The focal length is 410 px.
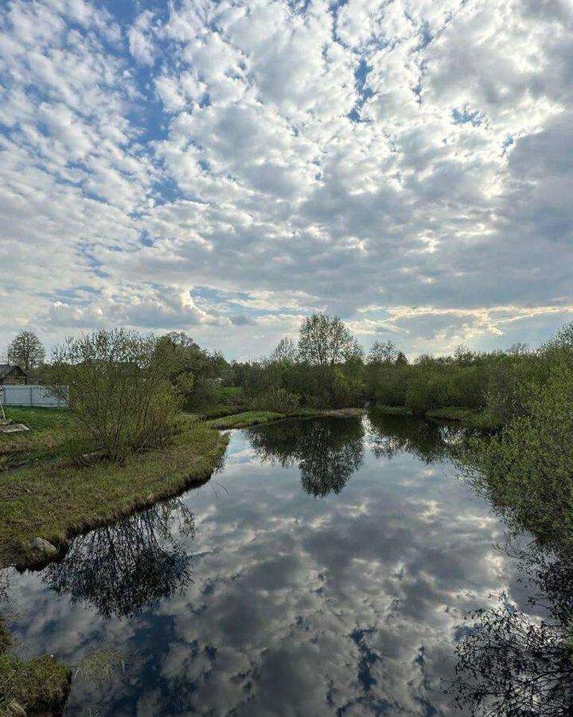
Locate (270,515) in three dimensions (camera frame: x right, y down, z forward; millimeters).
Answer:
(-832, 7971, 20984)

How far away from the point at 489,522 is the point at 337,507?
7.38 metres

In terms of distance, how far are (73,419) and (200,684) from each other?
66.7 feet

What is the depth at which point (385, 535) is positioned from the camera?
18.1m

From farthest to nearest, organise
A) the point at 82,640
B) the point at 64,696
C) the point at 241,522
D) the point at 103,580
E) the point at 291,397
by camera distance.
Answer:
the point at 291,397 → the point at 241,522 → the point at 103,580 → the point at 82,640 → the point at 64,696

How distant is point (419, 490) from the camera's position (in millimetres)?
25047

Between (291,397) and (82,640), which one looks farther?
(291,397)

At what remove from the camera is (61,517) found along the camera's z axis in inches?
676

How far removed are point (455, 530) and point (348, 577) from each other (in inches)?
271

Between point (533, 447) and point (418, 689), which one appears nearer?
point (418, 689)

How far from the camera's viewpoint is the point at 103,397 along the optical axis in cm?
2491

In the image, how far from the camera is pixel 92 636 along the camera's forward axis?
10.8m

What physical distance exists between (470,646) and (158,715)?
764 cm

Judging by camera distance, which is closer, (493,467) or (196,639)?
(196,639)

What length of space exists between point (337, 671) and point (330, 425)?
1770 inches

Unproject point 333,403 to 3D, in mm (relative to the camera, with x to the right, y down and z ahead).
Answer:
(7916, 7646, 70000)

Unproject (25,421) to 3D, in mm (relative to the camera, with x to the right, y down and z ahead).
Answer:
(-21631, 5235, 34062)

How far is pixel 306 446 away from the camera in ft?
131

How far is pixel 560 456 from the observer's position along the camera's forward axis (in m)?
10.7

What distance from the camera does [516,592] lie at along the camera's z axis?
13.1 m

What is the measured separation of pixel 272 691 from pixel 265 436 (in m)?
35.9

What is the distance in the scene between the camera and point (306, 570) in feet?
48.6

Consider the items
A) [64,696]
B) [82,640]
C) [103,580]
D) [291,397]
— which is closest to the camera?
[64,696]
